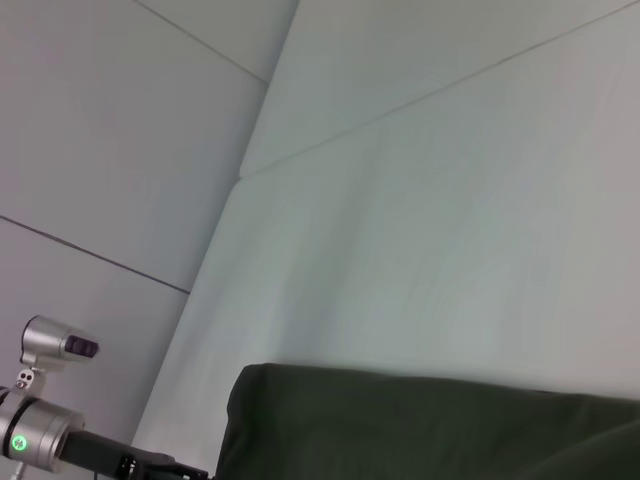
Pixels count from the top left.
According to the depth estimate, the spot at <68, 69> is 35.9 in from the camera.
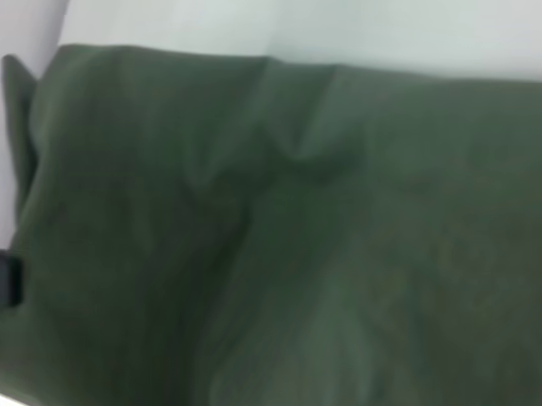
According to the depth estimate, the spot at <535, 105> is 7.9 in from the camera.
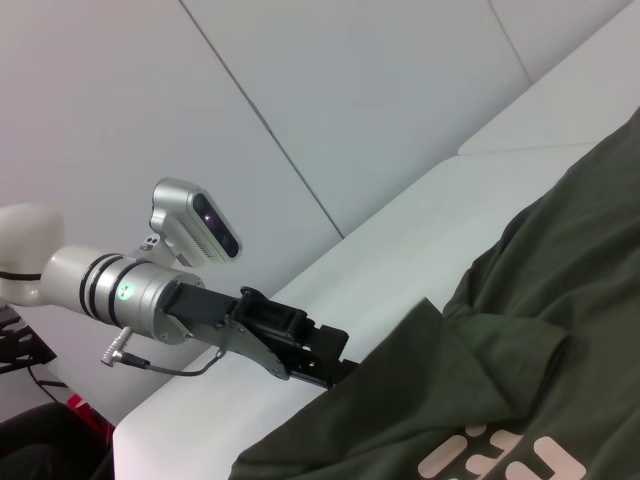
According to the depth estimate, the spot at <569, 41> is 38.1 in from the camera.
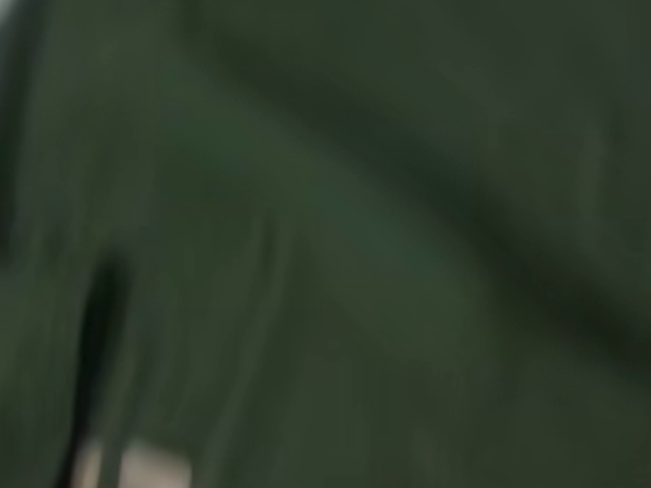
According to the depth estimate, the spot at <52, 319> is 20.5 in from the camera.
